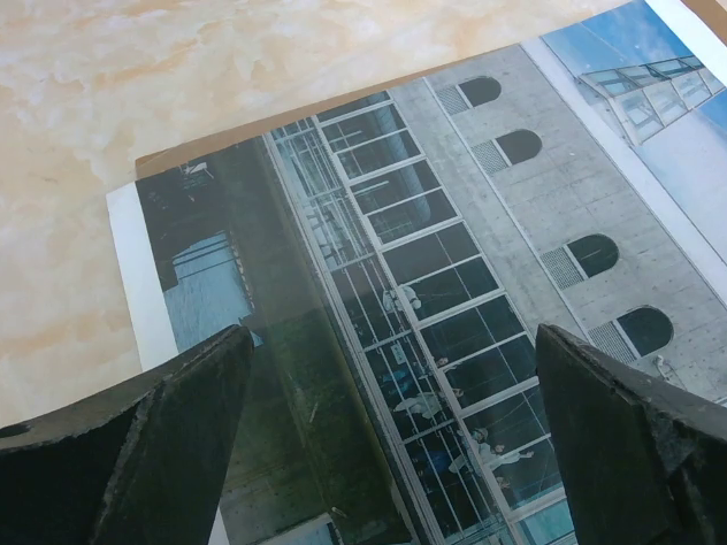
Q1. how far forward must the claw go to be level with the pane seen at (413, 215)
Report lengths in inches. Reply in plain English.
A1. Approx. 2.9 inches.

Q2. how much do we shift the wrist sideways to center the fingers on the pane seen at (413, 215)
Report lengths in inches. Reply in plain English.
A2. Close to 0.3 inches right.

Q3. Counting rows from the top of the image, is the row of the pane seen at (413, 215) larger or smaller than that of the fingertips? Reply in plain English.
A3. The row number is smaller for the pane seen at (413, 215).

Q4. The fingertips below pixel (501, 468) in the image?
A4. No.

